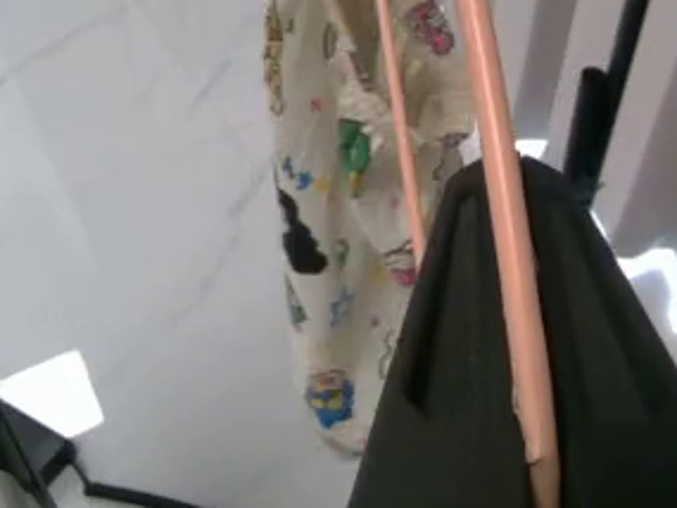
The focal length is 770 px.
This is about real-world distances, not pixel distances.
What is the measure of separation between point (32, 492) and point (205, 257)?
1.091 meters

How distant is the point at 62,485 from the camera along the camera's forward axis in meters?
1.257

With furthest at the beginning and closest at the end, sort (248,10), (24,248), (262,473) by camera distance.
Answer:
(248,10) > (24,248) > (262,473)

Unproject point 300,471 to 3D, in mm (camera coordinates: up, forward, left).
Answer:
(-344, 1268, 54)

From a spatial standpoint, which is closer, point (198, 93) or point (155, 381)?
point (155, 381)

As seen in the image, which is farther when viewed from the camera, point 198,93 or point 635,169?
point 198,93

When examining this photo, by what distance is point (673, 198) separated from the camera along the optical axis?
51.41 inches

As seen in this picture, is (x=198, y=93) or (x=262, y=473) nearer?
(x=262, y=473)

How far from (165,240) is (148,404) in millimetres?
351

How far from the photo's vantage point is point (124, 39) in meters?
1.938

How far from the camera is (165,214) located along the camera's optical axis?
1601 millimetres

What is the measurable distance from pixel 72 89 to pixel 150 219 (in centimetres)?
46.6

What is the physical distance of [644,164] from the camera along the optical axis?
1271 mm

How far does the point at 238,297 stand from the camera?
147.5 cm

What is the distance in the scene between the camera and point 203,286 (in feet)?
4.898

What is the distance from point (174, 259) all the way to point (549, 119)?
792 millimetres

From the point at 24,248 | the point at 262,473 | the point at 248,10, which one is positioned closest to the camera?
the point at 262,473

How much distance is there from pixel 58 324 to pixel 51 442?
253 mm

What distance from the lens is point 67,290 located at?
1.499m

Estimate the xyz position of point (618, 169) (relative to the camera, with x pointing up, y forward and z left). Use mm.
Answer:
(153, 1343, -512)

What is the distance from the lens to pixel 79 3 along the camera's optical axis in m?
2.038

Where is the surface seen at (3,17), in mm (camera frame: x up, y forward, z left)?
(602, 2028, 839)

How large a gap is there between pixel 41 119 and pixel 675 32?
1.357m
